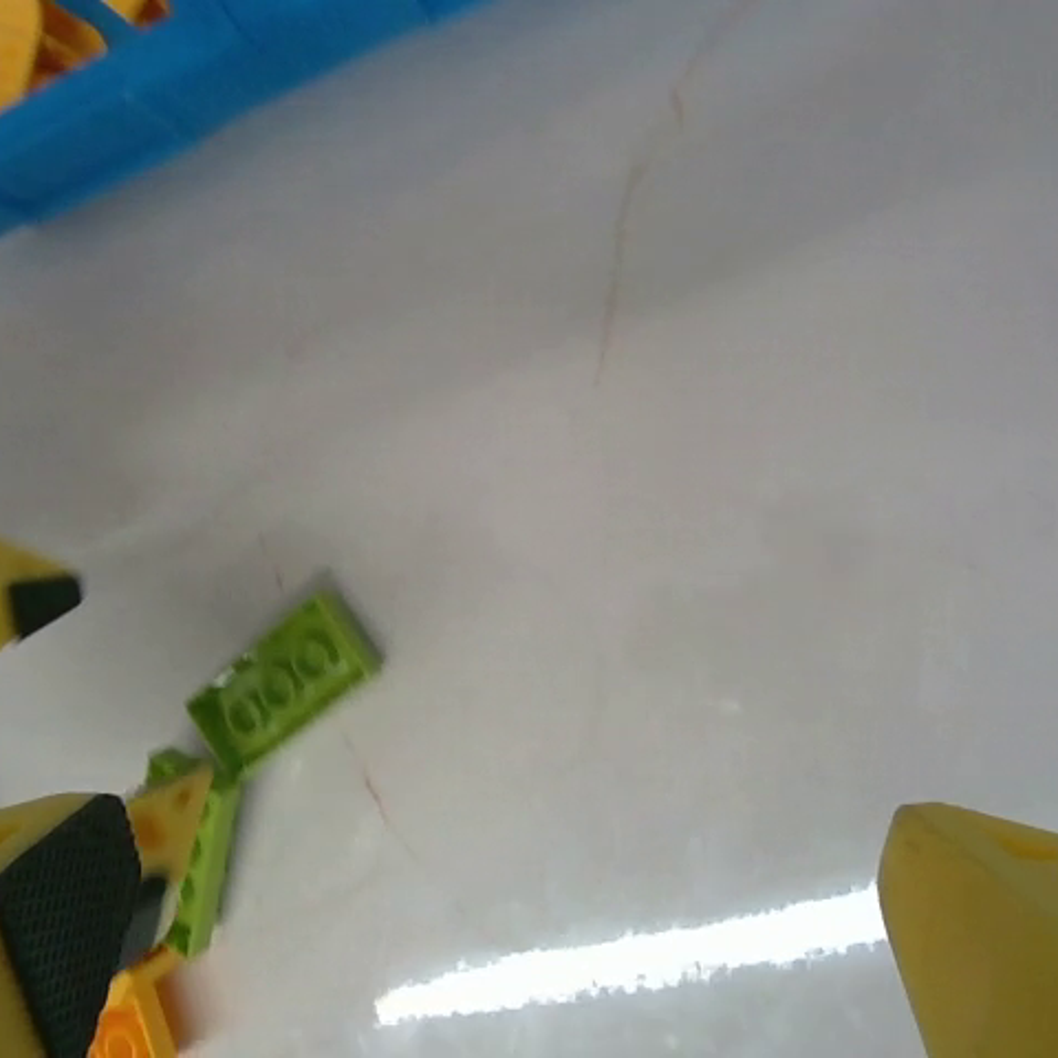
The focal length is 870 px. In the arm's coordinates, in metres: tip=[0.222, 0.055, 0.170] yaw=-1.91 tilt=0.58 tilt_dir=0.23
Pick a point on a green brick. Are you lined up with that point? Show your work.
Green brick: at (316, 655)
Spot straight below the gripper: (687, 655)
Offset right in the image: about -0.115 m
Offset up in the image: about -0.005 m
Image right, in the arm's axes = (cos(yaw), sin(yaw)) = (cos(-1.91), sin(-1.91)) = (-0.333, -0.943)
Image up, in the arm's axes = (-sin(yaw), cos(yaw)) = (0.943, -0.333)
Move = offset right * image right + offset up * image up = -0.115 * (-0.333, -0.943) + (-0.005) * (0.943, -0.333) = (0.034, 0.110) m
Target = tip + move = (0.222, 0.055) + (0.034, 0.110) = (0.256, 0.165) m
Length of the move = sqrt(0.034^2 + 0.110^2) = 0.115 m
Lined up (within 0.02 m)? 0.115 >= 0.02, so no
